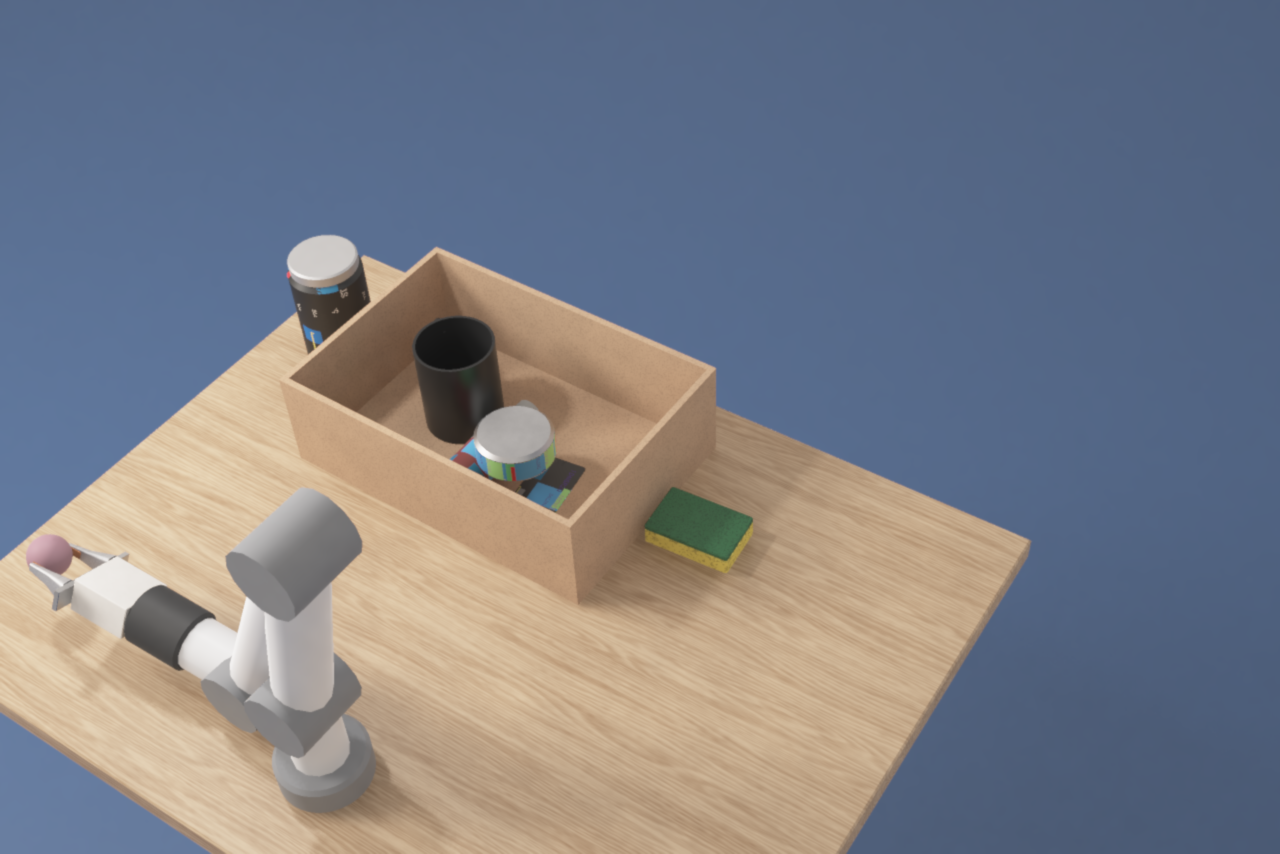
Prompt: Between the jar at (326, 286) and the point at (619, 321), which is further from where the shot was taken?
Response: The point at (619, 321)

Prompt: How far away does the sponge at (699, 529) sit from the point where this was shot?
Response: Roughly 1.57m

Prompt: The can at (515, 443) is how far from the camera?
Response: Roughly 1.59m

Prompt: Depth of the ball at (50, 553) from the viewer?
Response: Roughly 1.48m

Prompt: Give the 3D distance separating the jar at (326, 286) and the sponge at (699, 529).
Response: Roughly 0.50m

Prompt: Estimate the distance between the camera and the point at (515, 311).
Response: Roughly 1.74m

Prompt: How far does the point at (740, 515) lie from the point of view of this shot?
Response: Roughly 1.58m

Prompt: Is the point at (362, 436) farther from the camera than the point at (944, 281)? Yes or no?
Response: No

